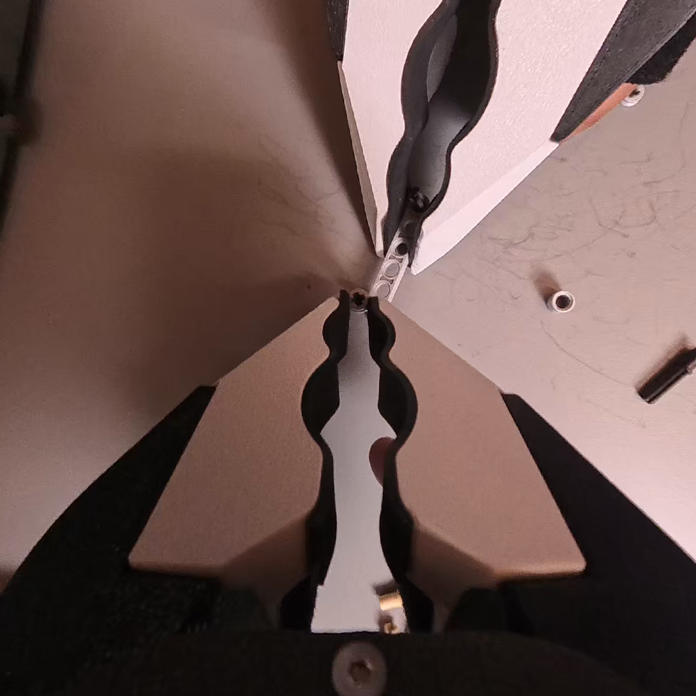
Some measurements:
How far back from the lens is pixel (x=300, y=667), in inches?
Pixel (x=300, y=667) is at a depth of 2.0 in.
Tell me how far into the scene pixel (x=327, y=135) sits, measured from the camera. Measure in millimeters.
Pixel (x=327, y=135) has a depth from the camera of 179 mm.
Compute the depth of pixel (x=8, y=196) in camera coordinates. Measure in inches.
Pixel (x=8, y=196) is at a depth of 8.1 in.
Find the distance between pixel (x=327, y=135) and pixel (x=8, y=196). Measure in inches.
The actual distance between pixel (x=327, y=135) and pixel (x=8, y=196) is close to 5.5 in.
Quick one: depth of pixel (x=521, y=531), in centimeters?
The distance from the camera to pixel (x=521, y=531) is 6.8 cm.
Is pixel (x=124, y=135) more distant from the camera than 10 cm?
Yes
